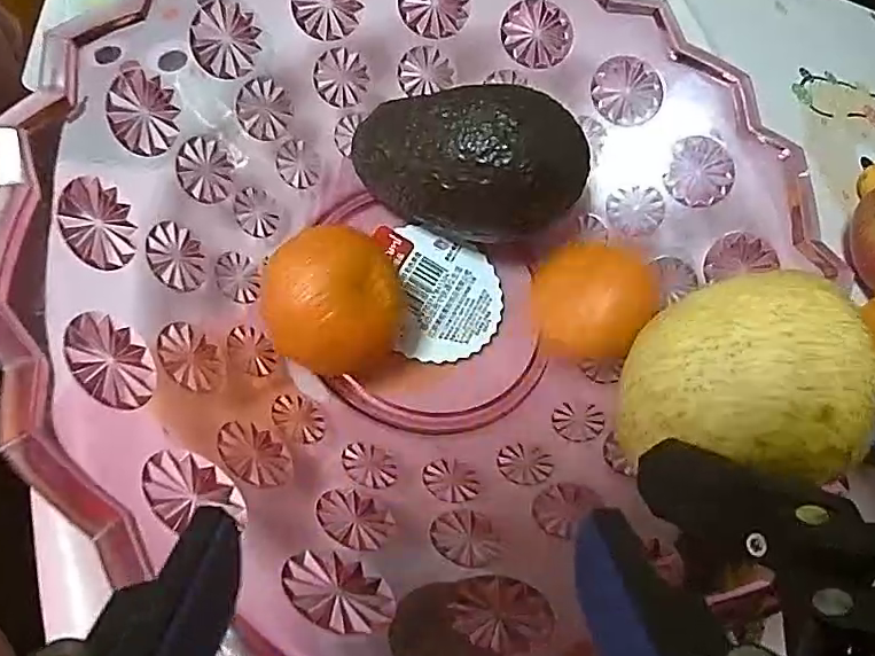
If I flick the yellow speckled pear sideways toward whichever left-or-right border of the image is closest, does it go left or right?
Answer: right
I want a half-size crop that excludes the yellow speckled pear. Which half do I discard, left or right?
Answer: right
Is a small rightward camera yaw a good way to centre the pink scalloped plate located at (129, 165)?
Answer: no
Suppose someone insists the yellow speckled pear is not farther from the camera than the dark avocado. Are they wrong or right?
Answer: right
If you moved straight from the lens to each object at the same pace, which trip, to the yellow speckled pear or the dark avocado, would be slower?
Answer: the dark avocado
